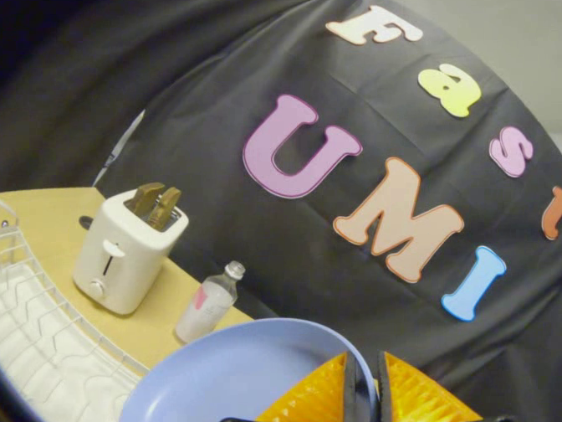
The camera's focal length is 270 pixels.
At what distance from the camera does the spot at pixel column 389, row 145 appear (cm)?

~75.3 cm.

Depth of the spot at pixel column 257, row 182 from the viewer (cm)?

~76.6 cm.

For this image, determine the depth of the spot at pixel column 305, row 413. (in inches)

~2.9 in.

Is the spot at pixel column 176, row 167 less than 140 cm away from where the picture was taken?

Yep.

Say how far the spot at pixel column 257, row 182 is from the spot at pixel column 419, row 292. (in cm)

~62.3 cm.

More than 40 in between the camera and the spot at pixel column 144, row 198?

Nope.

